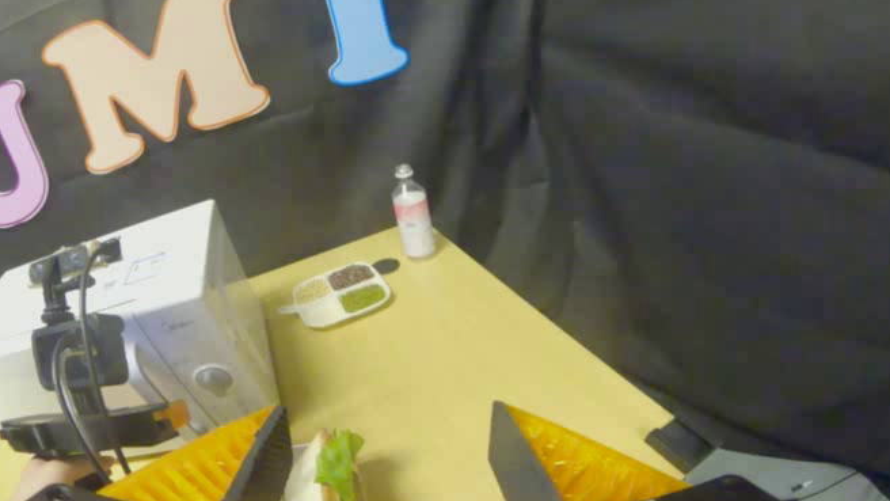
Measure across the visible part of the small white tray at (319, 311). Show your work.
Physical size ~ 17.0 cm
Opposite edges: (291, 312), (383, 279)
Size in pixels = sqrt((383 - 291)**2 + (312 - 279)**2) = 98 px
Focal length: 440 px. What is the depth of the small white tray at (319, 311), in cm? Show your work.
Depth = focal length * physical size / size in pixels = 440 * 17.0 / 98 = 76.3 cm
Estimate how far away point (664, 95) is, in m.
0.646
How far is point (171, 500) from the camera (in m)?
0.077
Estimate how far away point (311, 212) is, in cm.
86.6
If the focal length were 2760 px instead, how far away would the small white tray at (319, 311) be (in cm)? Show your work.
Depth = focal length * physical size / size in pixels = 2760 * 17.0 / 98 = 478.8 cm
